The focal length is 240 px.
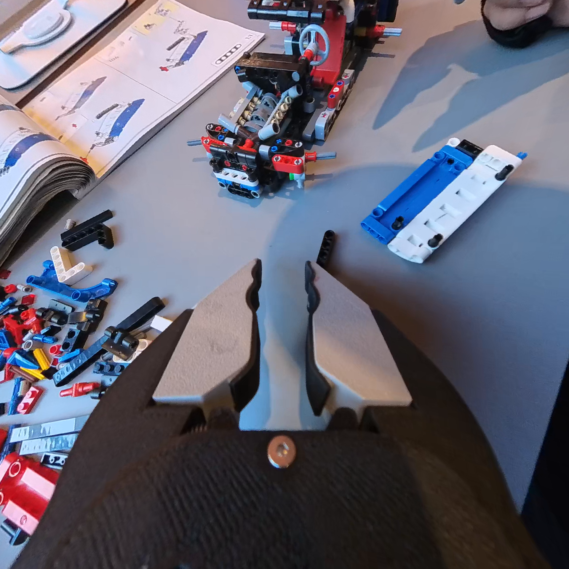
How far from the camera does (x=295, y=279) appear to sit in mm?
169

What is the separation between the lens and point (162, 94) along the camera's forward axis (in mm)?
260

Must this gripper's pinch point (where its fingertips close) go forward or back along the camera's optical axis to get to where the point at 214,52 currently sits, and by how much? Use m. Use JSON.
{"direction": "forward", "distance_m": 0.122}

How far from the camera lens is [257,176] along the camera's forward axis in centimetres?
17.6

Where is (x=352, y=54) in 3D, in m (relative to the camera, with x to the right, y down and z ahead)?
(0.063, -0.213, 0.222)

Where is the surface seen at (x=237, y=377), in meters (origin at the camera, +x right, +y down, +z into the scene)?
(-0.014, 0.027, 0.068)

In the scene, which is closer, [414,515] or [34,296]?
[414,515]

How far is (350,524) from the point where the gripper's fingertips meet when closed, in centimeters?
12.5

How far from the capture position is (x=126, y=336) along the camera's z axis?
15.7 centimetres

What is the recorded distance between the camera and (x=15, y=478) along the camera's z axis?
14.7 cm

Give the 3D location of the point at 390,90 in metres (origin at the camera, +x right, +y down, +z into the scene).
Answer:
(0.095, -0.175, 0.215)

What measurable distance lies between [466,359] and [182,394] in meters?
0.15

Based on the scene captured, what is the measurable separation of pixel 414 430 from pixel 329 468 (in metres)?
0.02

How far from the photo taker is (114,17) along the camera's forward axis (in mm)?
353

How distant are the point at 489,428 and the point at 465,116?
0.22m

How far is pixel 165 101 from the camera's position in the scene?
0.838 feet

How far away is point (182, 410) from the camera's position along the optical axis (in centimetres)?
6.1

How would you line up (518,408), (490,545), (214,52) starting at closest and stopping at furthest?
1. (490,545)
2. (518,408)
3. (214,52)

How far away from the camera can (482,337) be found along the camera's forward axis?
137 millimetres

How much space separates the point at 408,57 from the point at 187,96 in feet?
0.73

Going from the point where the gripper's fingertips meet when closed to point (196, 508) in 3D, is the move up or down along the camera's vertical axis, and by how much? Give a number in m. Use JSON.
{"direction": "down", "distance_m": 0.055}

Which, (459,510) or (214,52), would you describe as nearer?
(459,510)

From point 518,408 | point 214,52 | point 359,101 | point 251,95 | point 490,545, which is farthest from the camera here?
point 214,52

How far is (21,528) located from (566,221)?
0.37m

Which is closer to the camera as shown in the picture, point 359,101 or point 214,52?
point 359,101

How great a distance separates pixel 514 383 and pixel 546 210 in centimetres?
11.5

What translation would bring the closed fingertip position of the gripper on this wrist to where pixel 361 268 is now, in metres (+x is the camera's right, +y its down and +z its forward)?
(0.053, 0.004, 0.011)
